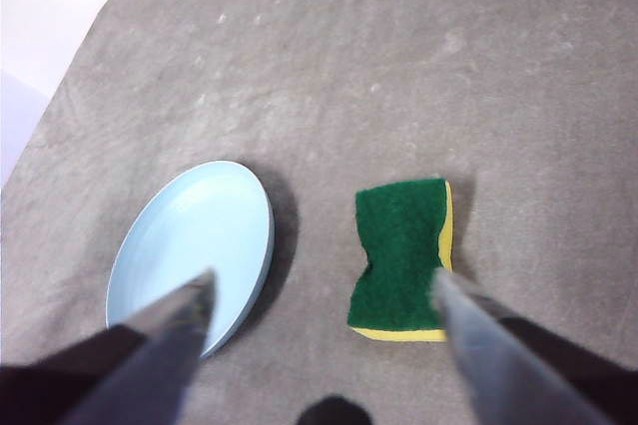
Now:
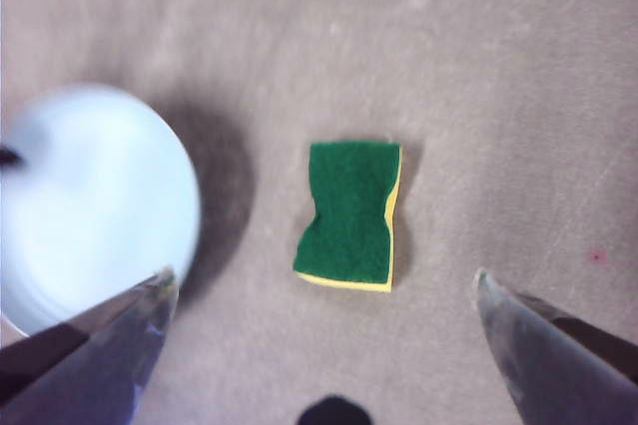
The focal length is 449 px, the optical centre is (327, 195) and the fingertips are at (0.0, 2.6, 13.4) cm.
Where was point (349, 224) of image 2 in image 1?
[399, 267]
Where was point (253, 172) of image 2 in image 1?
[308, 234]
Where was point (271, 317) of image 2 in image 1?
[335, 385]
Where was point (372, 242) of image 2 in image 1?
[427, 283]
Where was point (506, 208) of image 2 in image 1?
[579, 230]
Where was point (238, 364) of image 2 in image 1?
out of view
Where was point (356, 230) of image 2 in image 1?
[408, 273]
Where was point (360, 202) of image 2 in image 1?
[409, 242]
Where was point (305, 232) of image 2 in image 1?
[357, 283]
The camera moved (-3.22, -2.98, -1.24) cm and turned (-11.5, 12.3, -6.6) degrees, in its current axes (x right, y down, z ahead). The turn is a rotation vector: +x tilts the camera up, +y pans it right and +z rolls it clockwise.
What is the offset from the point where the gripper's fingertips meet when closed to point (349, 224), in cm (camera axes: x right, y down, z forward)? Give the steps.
Match in image 1: (399, 267)
Lens distortion: small
With the camera's turn undone = (399, 267) rotated by (11.5, -12.3, 6.6) degrees = (298, 178)
Parallax in x = 298 - 349 = -51 px
Pixels from centre = 298 - 327 = -29 px
Depth = (focal length * move right - pixels from centre * move ahead) / parallax = (449 * (-3.22) - (-29) * (-1.24)) / (-51) = (-1445.78 - 35.96) / (-51) = -1481.74 / (-51) = 29.1 cm
Right of the camera = (x - centre x) * depth / focal length = (349 - 327) * 29.1 / 449 = 1.4 cm
Down from the camera = (y - centre y) * depth / focal length = (224 - 195) * 29.1 / 449 = 1.9 cm
From the fingertips = (right, down, depth) - fingertips = (1.4, 1.9, 29.1) - (0.0, 2.6, 13.4) = (1.4, -0.7, 15.7) cm
Would closing now pinch that exact spot? no
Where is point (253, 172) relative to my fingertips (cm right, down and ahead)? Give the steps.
Match in image 1: (308, 234)
Lens distortion: small
With the camera's turn undone = (308, 234) rotated by (11.5, -12.3, 6.6) degrees = (209, 135)
Parallax in x = 209 - 253 = -44 px
Pixels from centre = 209 - 327 = -118 px
Depth = (focal length * move right - pixels from centre * move ahead) / parallax = (449 * (-3.22) - (-118) * (-1.24)) / (-44) = (-1445.78 - 146.32) / (-44) = -1592.1 / (-44) = 36.2 cm
Right of the camera = (x - centre x) * depth / focal length = (253 - 327) * 36.2 / 449 = -6.0 cm
Down from the camera = (y - centre y) * depth / focal length = (172 - 195) * 36.2 / 449 = -1.9 cm
From the fingertips = (right, down, depth) - fingertips = (-6.0, -1.9, 36.2) - (0.0, 2.6, 13.4) = (-6.0, -4.5, 22.8) cm
Would closing now pinch that exact spot? no
